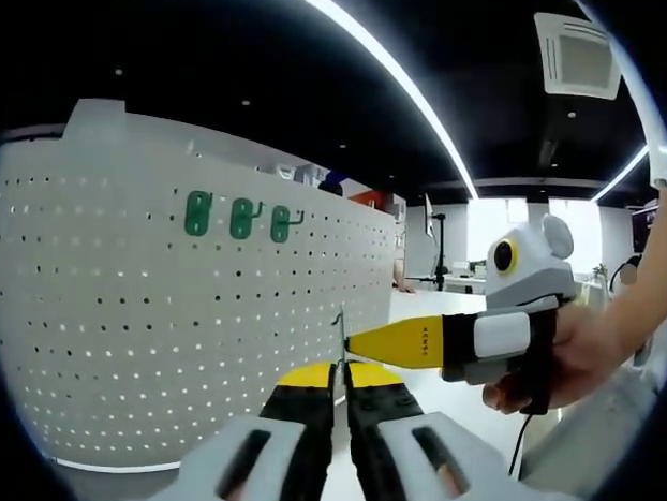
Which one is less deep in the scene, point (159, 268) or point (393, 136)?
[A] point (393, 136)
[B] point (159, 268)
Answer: B
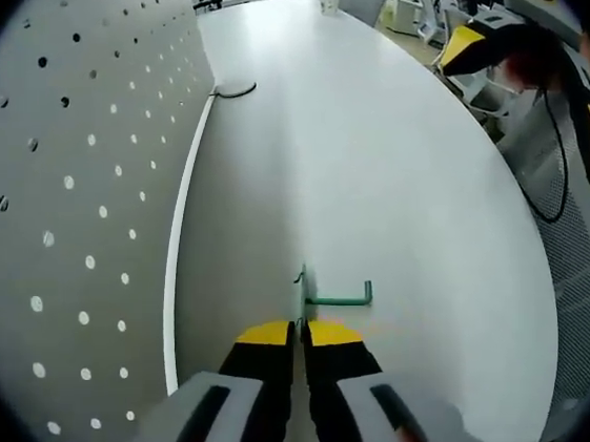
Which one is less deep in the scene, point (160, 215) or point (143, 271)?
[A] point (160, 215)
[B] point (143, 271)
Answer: B
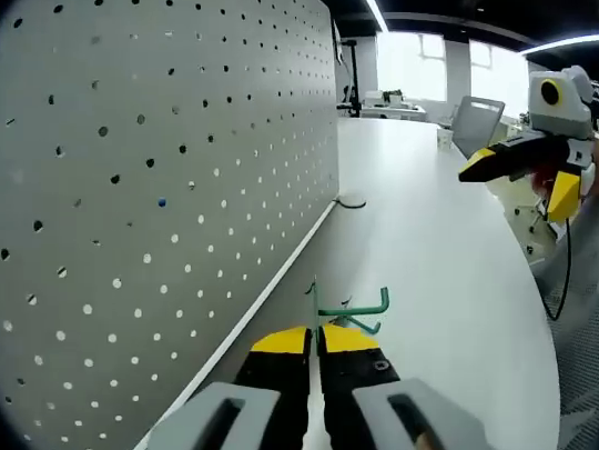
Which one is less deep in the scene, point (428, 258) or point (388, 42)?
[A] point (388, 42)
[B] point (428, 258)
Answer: B
